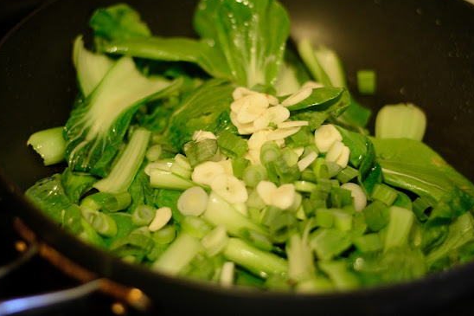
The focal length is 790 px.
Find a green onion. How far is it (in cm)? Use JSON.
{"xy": [254, 259], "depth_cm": 39.1}
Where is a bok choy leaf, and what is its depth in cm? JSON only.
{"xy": [108, 116], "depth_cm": 46.4}
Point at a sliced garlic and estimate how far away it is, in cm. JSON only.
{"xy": [229, 188], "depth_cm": 41.4}
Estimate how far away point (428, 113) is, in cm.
48.5
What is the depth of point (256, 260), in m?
0.391
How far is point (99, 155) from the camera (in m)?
0.452
